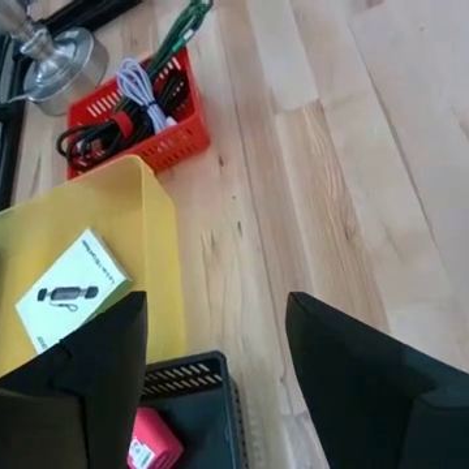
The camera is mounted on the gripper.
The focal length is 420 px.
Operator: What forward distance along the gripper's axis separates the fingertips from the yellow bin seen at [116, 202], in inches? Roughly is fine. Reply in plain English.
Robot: Counting only the direction the gripper points, the yellow bin seen at [116, 202] is ahead of the jaw tips by 13 in.
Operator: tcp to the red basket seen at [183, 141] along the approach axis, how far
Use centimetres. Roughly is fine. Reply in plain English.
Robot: The gripper's remaining advance to be level with the red basket seen at [183, 141] is 31 cm.
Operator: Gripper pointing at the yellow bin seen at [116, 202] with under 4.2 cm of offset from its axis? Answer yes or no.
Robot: No.
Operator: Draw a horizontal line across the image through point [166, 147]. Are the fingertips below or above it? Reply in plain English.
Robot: The fingertips appear below point [166, 147] in the image.
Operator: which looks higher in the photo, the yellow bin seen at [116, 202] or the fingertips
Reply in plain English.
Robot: In the photo, the yellow bin seen at [116, 202] appears higher than the fingertips.
